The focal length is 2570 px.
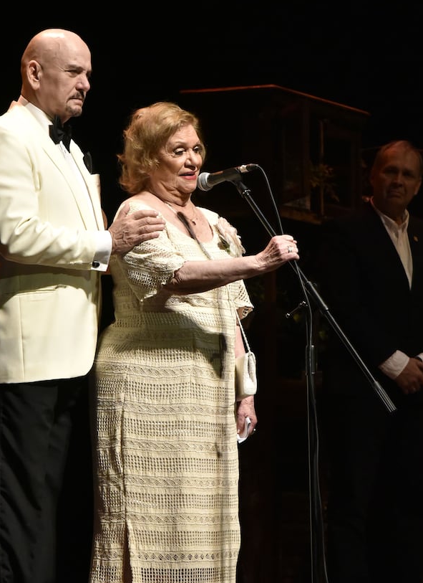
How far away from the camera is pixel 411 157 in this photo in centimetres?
994

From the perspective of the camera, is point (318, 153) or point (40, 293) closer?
point (40, 293)

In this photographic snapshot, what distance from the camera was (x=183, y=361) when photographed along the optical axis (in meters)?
7.17

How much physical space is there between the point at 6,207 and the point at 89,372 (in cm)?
81

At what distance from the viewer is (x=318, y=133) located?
10.6 metres

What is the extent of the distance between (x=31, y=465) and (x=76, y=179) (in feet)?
2.93

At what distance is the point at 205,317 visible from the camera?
7.31m

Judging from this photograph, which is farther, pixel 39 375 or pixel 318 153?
pixel 318 153

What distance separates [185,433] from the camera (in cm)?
708

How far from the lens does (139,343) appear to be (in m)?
7.20

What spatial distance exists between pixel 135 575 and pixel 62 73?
4.55 ft

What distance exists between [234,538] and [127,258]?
85 cm

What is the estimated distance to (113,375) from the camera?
282 inches

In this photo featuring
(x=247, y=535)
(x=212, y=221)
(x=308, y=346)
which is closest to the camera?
(x=308, y=346)

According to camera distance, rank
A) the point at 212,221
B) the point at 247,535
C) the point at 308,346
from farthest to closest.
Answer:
the point at 247,535 → the point at 212,221 → the point at 308,346

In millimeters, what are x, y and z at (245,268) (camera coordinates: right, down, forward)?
(89, -61, 6827)

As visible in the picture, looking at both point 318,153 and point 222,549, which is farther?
point 318,153

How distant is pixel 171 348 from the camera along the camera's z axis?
23.5 feet

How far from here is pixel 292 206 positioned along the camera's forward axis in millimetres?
10415

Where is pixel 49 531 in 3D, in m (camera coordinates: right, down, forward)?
(-0.44, 0.64, 6.89)

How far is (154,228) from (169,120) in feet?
2.02

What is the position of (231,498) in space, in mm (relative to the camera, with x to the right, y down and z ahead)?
(57, 582, 7247)

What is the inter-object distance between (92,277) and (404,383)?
8.52ft
